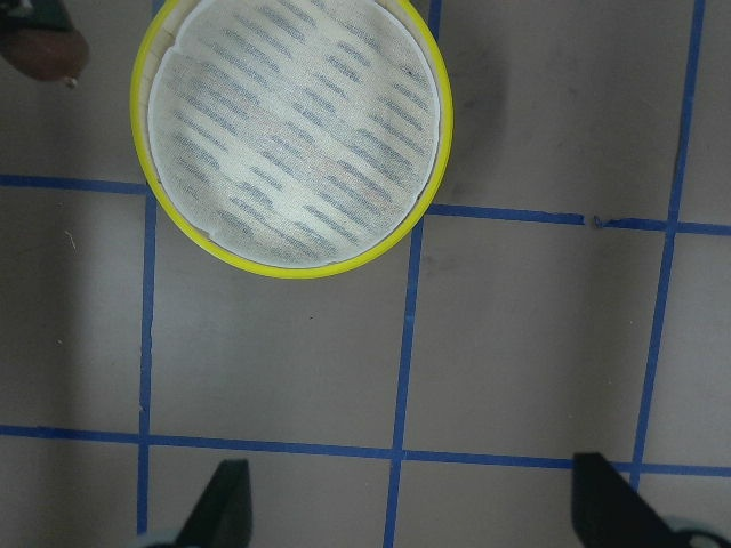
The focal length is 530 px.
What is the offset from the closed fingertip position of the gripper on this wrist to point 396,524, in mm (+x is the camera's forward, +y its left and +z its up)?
(364, -14, -192)

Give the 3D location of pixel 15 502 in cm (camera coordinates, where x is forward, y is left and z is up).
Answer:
(51.1, 34.9, -22.8)

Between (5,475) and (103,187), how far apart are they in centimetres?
29.8

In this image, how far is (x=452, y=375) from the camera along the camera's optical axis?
50.6cm

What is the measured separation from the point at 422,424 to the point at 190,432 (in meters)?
0.22

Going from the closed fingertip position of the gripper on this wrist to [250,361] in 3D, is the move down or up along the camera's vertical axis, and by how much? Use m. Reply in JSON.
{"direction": "down", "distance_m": 0.026}

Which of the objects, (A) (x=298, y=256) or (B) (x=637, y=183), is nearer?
(A) (x=298, y=256)

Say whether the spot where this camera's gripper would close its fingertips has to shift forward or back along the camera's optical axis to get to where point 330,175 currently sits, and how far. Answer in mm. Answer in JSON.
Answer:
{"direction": "forward", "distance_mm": 233}

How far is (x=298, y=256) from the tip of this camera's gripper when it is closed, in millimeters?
259

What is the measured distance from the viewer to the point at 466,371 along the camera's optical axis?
506mm

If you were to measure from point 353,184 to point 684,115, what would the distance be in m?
0.32

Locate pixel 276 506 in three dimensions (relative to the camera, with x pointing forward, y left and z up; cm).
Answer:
(51.8, 9.4, -23.2)

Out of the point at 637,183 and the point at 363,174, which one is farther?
the point at 637,183

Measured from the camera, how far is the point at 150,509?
1.691ft

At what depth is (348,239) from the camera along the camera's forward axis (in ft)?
1.31

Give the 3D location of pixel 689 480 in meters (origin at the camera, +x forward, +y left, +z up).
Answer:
(0.525, -0.317, -0.210)

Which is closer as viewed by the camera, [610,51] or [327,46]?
[327,46]

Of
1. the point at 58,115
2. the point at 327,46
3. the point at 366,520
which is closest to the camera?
the point at 327,46

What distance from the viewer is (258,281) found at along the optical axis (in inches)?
19.27

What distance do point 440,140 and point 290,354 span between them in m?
0.25

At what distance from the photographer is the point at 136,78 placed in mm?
353

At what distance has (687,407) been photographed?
1.690 ft

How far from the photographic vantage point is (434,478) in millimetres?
518

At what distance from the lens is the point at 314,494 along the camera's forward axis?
0.52 metres

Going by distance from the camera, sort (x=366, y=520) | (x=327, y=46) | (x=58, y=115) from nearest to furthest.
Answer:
(x=327, y=46) < (x=58, y=115) < (x=366, y=520)

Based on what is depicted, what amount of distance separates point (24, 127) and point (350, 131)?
30.5 centimetres

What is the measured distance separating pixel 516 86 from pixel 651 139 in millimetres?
134
